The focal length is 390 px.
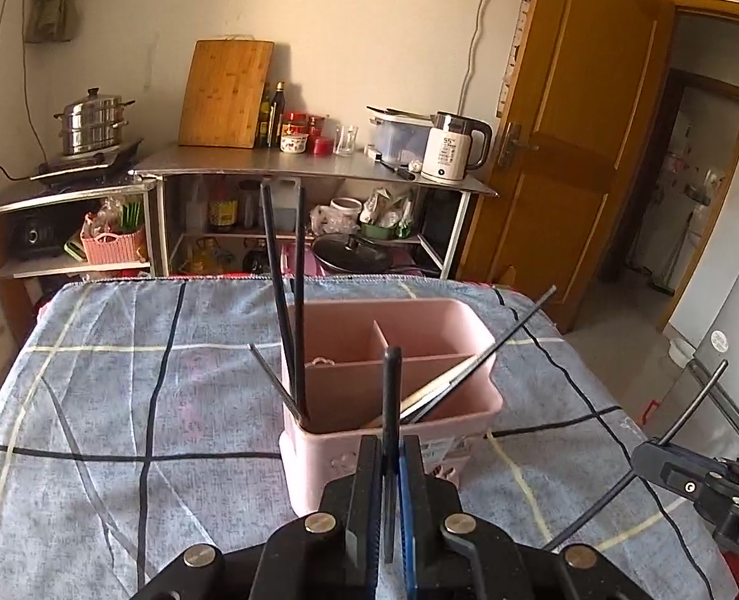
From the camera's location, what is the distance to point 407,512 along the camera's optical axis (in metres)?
0.080

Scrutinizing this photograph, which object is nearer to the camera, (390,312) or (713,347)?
(390,312)

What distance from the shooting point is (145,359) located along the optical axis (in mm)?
383

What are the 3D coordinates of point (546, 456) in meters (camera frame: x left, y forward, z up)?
(-0.181, 0.347, -0.157)

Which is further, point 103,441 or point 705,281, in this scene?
point 705,281

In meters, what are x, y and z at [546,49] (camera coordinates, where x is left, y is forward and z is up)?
(-0.626, 1.116, 0.955)

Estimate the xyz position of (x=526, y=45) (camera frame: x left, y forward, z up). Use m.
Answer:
(-0.538, 1.103, 0.943)

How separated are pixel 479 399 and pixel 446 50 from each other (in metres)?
1.613

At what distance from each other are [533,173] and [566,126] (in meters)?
0.250

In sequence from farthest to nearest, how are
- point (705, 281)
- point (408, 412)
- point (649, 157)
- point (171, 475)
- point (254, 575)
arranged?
point (649, 157) > point (705, 281) > point (171, 475) > point (408, 412) > point (254, 575)

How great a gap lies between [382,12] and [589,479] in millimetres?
1657

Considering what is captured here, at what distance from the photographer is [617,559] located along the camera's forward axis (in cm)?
24.3

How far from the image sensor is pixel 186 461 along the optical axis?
287mm

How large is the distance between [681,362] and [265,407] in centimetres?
263.6

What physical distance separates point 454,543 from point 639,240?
12.172 feet

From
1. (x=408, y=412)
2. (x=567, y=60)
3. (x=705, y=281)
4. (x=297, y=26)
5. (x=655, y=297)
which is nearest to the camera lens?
(x=408, y=412)

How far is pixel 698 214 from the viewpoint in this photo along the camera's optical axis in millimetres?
2735

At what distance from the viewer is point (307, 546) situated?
6.7 cm

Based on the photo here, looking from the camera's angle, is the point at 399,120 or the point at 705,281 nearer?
the point at 399,120

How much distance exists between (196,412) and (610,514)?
418 millimetres

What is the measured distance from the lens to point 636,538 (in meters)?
0.260

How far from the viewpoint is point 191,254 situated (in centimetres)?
143.3

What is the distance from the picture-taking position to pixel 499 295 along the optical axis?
2.038 feet
